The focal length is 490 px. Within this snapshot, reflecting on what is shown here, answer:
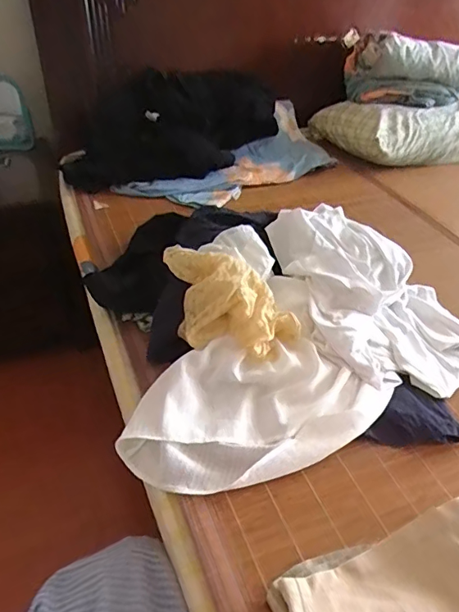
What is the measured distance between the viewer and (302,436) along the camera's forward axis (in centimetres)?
61.3

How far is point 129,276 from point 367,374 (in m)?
0.40

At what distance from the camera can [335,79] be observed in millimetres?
1464

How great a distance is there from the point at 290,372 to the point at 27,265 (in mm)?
768

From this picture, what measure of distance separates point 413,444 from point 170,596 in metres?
0.35

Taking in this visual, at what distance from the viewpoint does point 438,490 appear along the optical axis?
589 mm

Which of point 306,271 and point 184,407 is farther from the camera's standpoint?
point 306,271

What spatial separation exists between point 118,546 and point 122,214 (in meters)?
0.69

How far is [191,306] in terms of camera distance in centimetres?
70.1

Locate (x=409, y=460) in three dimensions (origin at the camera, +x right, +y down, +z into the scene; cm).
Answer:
(22.7, 19.5, 61.6)

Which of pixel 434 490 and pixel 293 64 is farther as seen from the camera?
pixel 293 64

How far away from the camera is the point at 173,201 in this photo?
3.631 ft

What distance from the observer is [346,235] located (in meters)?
0.87

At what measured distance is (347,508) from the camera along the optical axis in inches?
22.11

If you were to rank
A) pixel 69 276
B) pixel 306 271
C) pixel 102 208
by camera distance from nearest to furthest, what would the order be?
pixel 306 271
pixel 102 208
pixel 69 276

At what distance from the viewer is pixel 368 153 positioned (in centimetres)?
124.7

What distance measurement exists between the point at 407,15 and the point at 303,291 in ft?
4.06

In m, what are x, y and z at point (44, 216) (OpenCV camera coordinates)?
(-0.393, -0.191, 1.038)

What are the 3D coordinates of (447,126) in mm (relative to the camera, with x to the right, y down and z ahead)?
(590, -484, 1318)

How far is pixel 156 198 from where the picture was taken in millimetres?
1120

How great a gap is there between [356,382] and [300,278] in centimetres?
20.4

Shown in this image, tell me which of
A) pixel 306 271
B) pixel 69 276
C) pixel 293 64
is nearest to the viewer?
pixel 306 271

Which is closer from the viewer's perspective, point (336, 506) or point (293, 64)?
point (336, 506)
